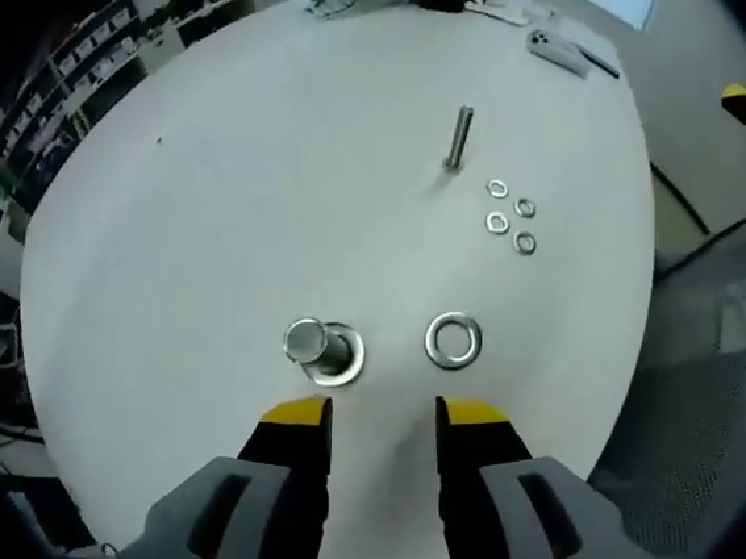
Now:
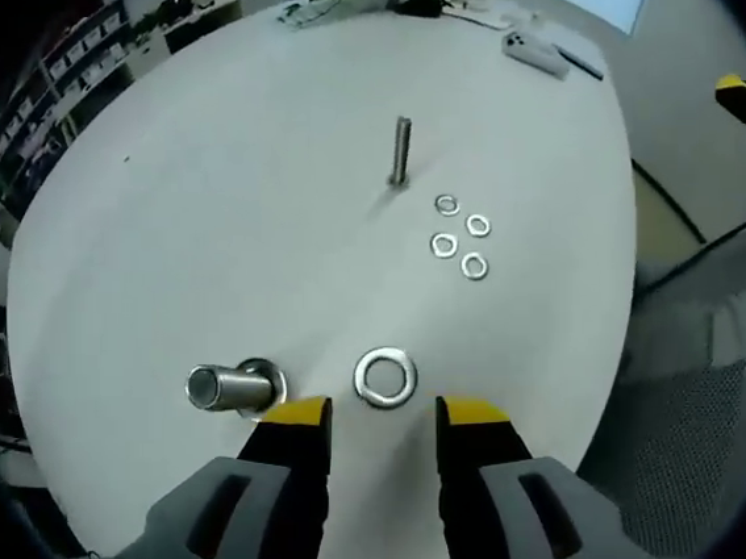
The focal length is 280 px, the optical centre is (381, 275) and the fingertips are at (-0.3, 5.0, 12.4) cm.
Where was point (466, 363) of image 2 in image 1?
[521, 328]
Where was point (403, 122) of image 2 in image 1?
[466, 111]
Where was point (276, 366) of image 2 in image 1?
[354, 330]
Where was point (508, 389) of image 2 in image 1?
[548, 362]
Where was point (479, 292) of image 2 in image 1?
[529, 266]
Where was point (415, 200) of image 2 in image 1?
[468, 183]
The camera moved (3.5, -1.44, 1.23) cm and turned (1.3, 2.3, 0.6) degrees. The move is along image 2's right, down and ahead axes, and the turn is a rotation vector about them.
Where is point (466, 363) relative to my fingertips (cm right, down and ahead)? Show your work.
Match in image 1: (521, 328)
Lens distortion: too large to triangulate
Estimated depth ≈ 15.0 cm
Right of the camera ≈ 4.9 cm
Down from the camera ≈ 5.1 cm
Offset = (right, down, depth) - fingertips = (4.9, 5.1, 15.0) - (-0.3, 5.0, 12.4) = (5.2, 0.1, 2.6) cm
Between the fingers? no
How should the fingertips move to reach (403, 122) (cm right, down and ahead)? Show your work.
Match in image 1: (466, 111)
Lens distortion: too large to triangulate
Estimated depth ≈ 15.0 cm
Right of the camera ≈ 1.3 cm
Down from the camera ≈ -9.2 cm
Offset = (right, down, depth) - fingertips = (1.3, -9.2, 15.0) - (-0.3, 5.0, 12.4) = (1.6, -14.2, 2.6) cm
Between the fingers? no
